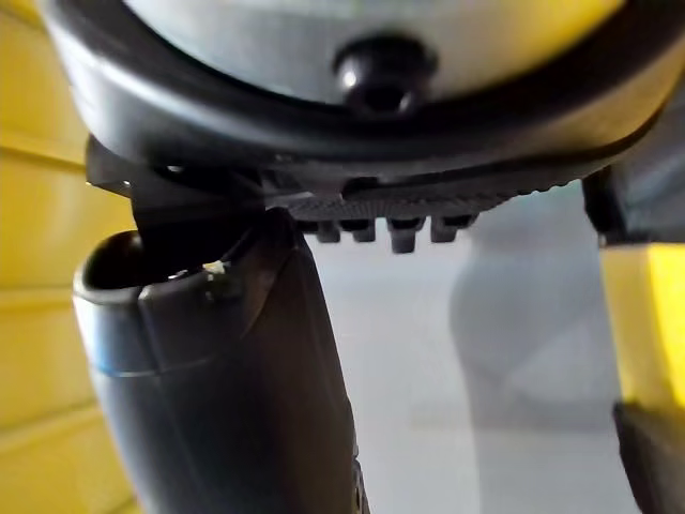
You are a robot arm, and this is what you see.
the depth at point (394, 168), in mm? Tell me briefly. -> Point (394, 168) appears at a camera distance of 65 mm.
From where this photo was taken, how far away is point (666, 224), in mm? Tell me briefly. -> From the lens, point (666, 224) is about 80 mm away.
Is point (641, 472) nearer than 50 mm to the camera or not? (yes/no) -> no
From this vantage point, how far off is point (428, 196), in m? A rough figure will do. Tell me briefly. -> The distance from the camera to point (428, 196) is 0.08 m.
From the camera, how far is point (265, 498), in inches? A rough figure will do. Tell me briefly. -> The distance between the lens and point (265, 498) is 3 in.
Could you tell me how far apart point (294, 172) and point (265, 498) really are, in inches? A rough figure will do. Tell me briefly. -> A straight line from point (294, 172) to point (265, 498) would be 3 in long.
